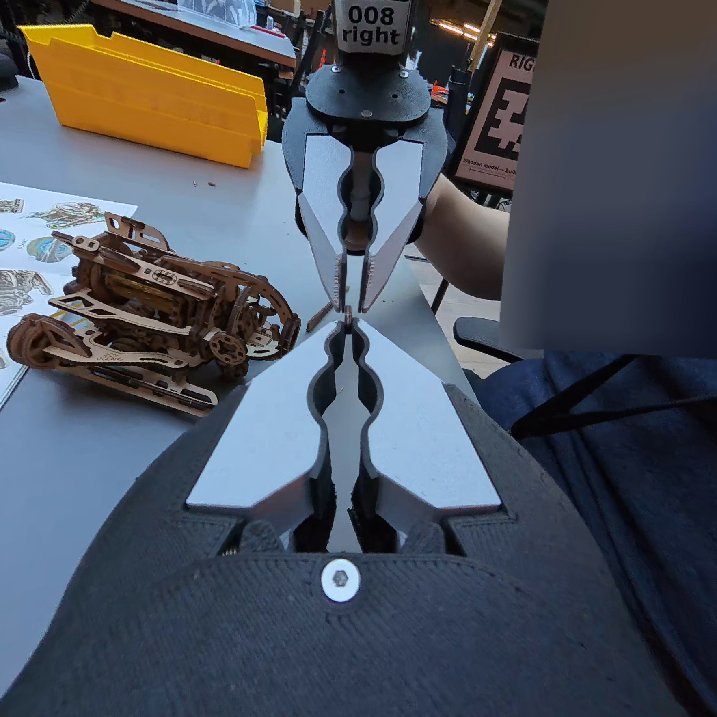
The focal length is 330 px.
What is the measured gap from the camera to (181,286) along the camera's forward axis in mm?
178

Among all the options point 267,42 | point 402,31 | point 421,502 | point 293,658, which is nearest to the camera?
point 293,658

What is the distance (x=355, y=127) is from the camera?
0.599 ft

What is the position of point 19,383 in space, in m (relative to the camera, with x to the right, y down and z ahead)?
(-0.203, 0.015, 0.192)

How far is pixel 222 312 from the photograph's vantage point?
201 millimetres

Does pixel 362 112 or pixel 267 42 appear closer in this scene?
pixel 362 112

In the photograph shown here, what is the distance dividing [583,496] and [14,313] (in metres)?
0.40

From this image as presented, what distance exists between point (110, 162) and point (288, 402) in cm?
53.2

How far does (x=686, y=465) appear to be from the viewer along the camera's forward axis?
7.16 inches

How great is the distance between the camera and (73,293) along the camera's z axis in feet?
0.60

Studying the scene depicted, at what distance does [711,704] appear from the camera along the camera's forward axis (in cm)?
15.3

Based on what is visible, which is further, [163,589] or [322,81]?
[322,81]

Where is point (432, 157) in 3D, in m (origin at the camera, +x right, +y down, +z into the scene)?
(0.040, -0.110, 0.177)

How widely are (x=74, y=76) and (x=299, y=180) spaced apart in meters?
0.52

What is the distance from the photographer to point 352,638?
0.04 meters

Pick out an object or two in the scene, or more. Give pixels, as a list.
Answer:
- small peg (347,316)

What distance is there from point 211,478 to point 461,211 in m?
0.33

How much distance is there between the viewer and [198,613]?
0.05 metres
